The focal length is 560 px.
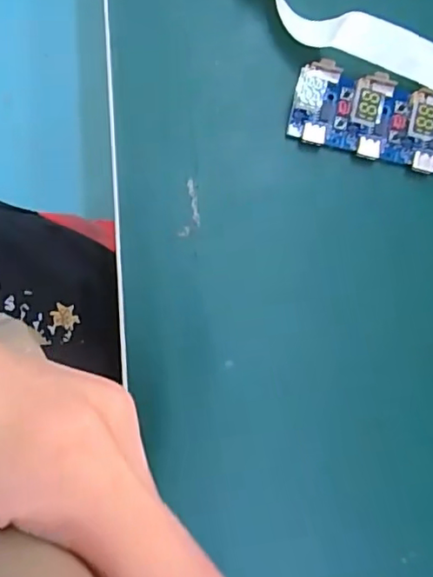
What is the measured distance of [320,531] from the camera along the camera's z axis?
0.219 metres

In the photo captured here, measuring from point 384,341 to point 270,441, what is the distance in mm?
57

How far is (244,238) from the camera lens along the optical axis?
216mm

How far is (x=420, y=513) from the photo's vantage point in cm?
21.9

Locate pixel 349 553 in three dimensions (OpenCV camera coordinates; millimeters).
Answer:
(46, 90, 217)

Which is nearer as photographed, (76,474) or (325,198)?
(76,474)

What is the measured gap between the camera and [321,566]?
0.709 ft

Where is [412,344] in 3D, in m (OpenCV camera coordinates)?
(0.073, 0.019, 0.222)

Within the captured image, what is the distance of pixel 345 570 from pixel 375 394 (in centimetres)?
6.0

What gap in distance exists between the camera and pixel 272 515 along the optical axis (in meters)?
0.221

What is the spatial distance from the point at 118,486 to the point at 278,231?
0.398 feet

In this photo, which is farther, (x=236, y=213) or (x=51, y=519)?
(x=236, y=213)

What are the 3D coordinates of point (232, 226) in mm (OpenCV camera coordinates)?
(6, -26, 217)

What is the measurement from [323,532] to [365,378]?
5.6cm

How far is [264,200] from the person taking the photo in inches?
8.58

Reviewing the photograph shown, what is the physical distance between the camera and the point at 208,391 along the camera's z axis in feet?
0.734

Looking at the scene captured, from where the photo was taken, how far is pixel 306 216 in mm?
219

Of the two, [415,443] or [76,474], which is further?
[415,443]

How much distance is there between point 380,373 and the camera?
22.3cm

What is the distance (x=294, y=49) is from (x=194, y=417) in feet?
0.481

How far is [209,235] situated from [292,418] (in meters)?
0.076
